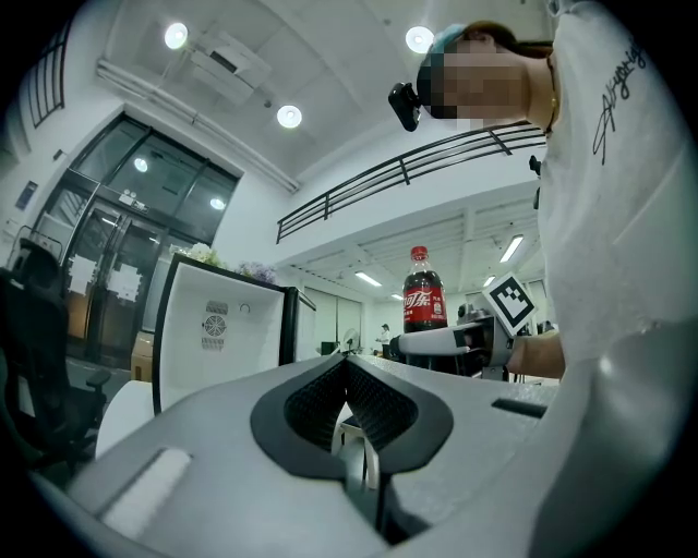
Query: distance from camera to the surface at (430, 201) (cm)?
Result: Approximately 182.5 cm
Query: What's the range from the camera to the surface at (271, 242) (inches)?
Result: Approximately 141.4 in
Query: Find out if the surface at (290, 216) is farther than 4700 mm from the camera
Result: No
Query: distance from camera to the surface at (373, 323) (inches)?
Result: Approximately 243.7 in
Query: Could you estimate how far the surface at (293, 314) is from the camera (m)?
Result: Approximately 0.605 m
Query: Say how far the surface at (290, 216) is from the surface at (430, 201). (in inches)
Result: Approximately 118.1 in
